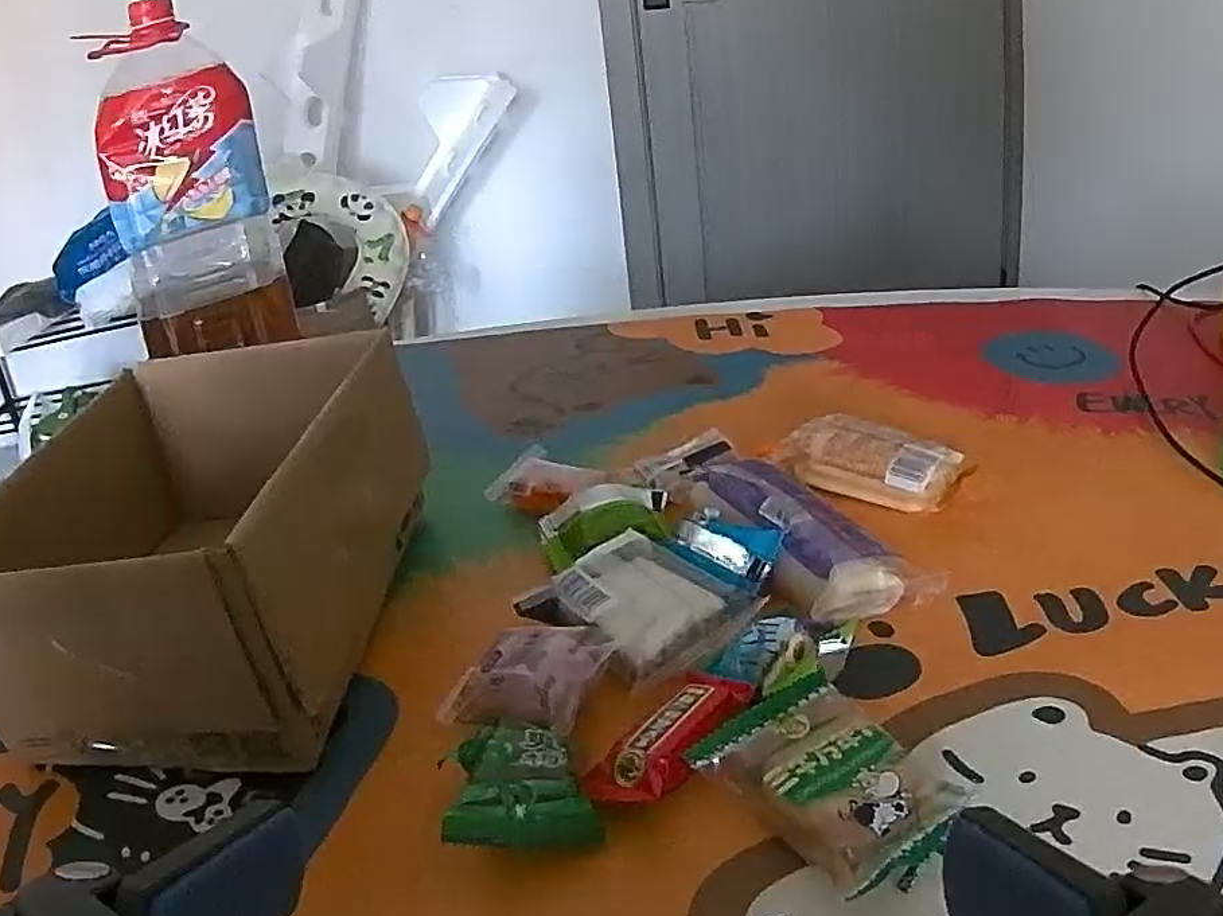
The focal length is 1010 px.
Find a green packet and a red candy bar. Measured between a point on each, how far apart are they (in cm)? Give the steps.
Green packet: at (518, 798), depth ≈ 31.2 cm
Red candy bar: at (645, 767), depth ≈ 33.1 cm
Offset in the image plane ≈ 4.1 cm
Depth offset = 33.1 - 31.2 = 1.9 cm
Total distance = √(offset in the image plane² + depth offset²) = √(4.1² + 1.9²) = 4.5 cm
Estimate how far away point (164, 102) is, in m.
0.537
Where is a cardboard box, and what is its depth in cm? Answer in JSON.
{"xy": [174, 585], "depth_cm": 30.8}
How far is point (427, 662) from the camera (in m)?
0.422
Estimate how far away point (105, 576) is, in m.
0.310
